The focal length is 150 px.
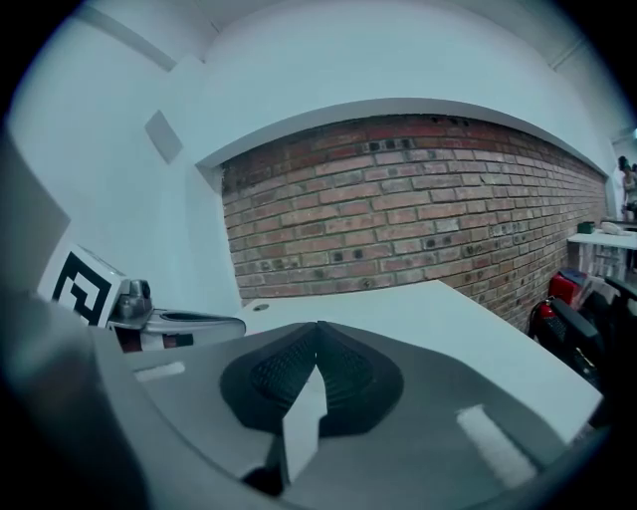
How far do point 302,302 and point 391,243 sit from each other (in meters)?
0.411

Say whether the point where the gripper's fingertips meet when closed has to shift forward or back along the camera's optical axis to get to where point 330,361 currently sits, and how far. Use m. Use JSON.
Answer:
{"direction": "back", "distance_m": 0.019}

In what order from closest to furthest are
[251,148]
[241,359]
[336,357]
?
[241,359]
[336,357]
[251,148]

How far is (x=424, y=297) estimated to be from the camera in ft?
1.345

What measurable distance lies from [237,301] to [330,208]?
0.617m

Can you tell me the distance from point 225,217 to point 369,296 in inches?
28.98

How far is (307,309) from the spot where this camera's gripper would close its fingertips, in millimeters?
427

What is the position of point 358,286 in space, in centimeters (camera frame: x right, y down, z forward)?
(15.7, 13.2, 57.2)

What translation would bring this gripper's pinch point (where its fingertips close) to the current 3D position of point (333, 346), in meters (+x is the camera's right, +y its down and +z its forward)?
(0.016, 0.005, -0.022)

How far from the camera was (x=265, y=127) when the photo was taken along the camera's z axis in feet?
1.400

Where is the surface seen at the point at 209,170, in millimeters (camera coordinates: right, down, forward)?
(-528, -397, 579)

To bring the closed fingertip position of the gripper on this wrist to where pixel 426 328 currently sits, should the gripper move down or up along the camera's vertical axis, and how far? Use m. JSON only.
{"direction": "down", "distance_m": 0.118}

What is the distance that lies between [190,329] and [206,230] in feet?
2.044

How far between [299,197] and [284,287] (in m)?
0.383

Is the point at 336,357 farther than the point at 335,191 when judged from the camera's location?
No

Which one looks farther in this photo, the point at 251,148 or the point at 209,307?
the point at 251,148

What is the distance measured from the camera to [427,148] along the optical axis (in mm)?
458

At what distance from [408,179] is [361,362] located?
2.074ft

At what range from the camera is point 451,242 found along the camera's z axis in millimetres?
481

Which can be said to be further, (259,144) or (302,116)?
(259,144)

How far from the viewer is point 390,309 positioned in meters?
0.401

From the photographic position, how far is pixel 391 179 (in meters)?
0.507

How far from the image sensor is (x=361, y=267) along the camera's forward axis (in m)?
0.563

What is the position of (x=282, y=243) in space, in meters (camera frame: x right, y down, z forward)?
(-0.153, -0.039, 0.616)

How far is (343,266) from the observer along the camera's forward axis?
57.6 cm

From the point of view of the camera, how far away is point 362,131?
50.0 centimetres

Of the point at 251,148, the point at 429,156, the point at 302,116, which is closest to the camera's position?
the point at 302,116
